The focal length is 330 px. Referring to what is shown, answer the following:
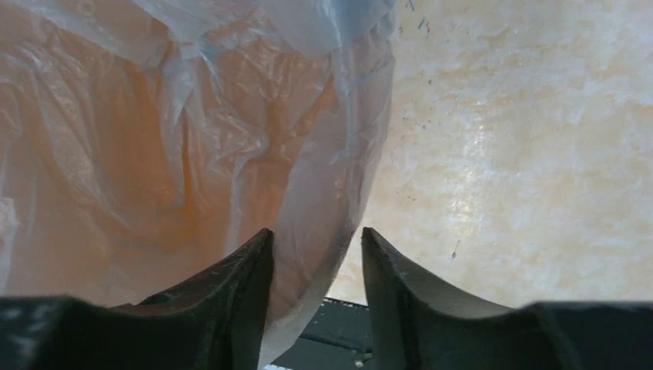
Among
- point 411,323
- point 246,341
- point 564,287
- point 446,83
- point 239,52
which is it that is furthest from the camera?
point 564,287

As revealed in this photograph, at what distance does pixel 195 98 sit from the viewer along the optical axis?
0.268m

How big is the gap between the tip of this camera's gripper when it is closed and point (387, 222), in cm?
22.9

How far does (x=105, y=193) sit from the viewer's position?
9.98 inches

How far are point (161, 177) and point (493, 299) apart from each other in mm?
357

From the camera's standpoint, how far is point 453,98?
0.320 m

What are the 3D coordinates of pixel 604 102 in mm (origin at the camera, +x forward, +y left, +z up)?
(295, -249, 76)

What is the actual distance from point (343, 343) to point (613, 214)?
12.58 inches

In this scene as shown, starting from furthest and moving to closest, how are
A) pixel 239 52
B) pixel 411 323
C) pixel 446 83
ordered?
pixel 446 83 > pixel 239 52 > pixel 411 323

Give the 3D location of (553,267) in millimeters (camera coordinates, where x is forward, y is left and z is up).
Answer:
(341, -235, -83)

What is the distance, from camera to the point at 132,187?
0.265 metres

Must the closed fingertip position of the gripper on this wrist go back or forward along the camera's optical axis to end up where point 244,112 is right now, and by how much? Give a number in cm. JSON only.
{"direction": "forward", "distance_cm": 11.6}

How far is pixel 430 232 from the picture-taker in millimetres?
359

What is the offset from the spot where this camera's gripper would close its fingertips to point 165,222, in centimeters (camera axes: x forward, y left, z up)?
(12.1, 12.7, -0.8)

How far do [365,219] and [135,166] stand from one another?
0.228 m

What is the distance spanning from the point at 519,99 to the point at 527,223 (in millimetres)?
124

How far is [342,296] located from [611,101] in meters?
0.332

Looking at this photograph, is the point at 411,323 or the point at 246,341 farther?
the point at 246,341

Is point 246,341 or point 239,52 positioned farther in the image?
point 239,52

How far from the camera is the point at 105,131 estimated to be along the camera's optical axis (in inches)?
10.08

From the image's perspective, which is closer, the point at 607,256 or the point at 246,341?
the point at 246,341

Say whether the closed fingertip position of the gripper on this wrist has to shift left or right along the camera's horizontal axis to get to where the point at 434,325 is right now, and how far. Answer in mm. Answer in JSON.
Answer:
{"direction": "right", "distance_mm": 22}

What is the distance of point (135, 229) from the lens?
26.0 cm

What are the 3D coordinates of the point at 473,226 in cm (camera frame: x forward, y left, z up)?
(34.7, -15.4, -4.1)

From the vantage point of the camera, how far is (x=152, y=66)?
270 mm

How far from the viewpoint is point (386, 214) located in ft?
1.193

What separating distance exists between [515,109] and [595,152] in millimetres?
84
